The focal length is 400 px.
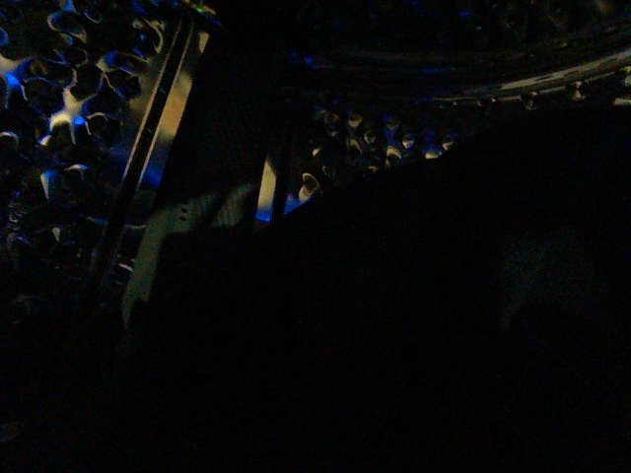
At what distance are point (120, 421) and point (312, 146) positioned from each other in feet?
0.872

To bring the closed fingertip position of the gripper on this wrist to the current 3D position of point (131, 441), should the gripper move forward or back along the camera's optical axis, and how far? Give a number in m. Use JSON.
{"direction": "back", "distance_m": 0.035}

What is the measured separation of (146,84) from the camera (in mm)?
235

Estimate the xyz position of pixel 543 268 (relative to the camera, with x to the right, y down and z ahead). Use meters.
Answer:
(0.056, 0.006, 0.096)

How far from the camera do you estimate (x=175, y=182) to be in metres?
0.213

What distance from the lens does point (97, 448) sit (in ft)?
0.189

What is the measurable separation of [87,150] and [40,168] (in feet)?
0.078

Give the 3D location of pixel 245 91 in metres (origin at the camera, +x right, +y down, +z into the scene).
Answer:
(-0.045, -0.098, 0.255)

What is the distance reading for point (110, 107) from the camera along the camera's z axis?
0.219 meters

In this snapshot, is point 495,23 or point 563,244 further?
point 495,23

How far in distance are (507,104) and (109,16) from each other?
11.67 inches

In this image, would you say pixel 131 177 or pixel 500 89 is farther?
pixel 500 89

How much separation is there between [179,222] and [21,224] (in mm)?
70

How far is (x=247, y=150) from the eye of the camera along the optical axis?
22.8 centimetres

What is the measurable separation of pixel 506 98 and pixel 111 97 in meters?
0.294

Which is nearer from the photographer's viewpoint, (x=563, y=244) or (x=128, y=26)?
(x=563, y=244)

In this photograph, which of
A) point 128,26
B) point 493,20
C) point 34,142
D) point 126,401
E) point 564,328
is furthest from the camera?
point 493,20

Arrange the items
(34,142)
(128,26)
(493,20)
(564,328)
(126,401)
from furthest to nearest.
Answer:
1. (493,20)
2. (128,26)
3. (34,142)
4. (564,328)
5. (126,401)

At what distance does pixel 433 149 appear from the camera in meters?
0.318

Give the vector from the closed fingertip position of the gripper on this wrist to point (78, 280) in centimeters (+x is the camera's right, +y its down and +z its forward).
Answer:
(-12.3, 0.0, 8.4)

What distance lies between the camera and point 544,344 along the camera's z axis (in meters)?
0.088

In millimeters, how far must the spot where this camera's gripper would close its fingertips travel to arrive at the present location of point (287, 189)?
178

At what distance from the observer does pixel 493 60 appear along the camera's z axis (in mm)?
316

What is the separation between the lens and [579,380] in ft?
0.256

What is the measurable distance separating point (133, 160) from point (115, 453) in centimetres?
18.7

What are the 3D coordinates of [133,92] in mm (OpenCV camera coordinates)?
(-107, -88, 229)

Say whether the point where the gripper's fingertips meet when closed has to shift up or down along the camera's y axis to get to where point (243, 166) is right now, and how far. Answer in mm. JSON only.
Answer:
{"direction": "up", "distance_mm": 61}
